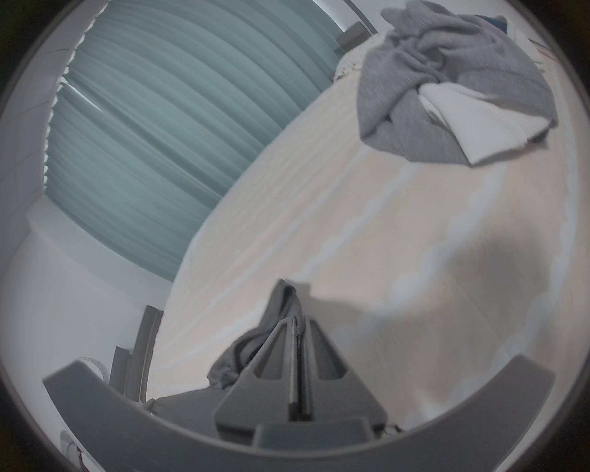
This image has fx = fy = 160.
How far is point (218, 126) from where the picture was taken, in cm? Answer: 99.2 cm or so.
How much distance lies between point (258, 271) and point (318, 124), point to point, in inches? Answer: Straight line: 16.9 in.
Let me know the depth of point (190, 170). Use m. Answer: Estimated at 1.144 m.
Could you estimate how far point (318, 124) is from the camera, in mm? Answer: Depth: 400 mm.
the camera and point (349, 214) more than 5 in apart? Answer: yes
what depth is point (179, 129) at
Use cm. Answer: Somewhere near 92.3 cm.
